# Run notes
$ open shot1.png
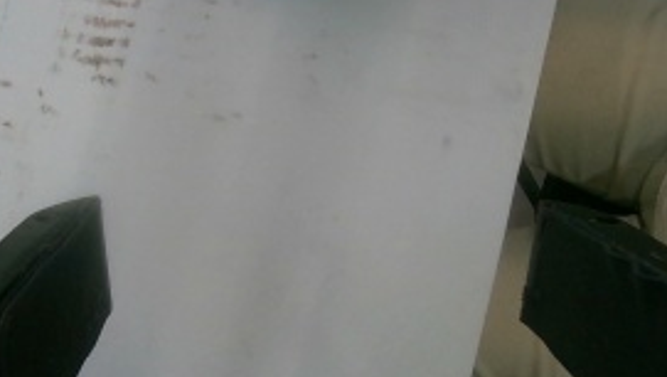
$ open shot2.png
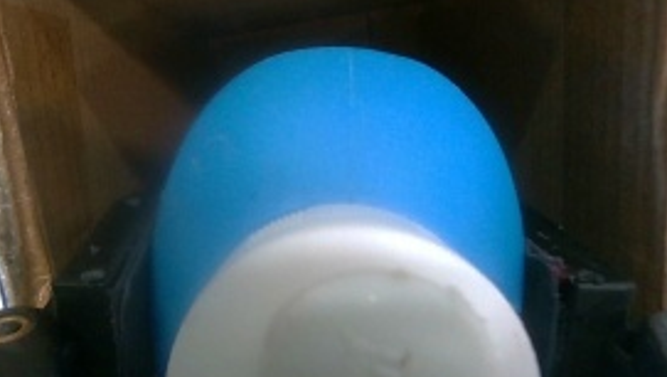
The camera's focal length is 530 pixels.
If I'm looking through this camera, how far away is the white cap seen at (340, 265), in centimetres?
Somewhere near 6 cm.
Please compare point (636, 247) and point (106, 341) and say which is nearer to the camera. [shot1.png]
I'd say point (636, 247).
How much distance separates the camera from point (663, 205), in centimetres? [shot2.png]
It's 7 cm away.
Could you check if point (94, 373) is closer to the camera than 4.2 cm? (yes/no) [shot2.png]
no
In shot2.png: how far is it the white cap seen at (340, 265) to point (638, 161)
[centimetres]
Looks like 4 cm.
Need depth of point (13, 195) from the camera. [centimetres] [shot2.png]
That's 7 cm.
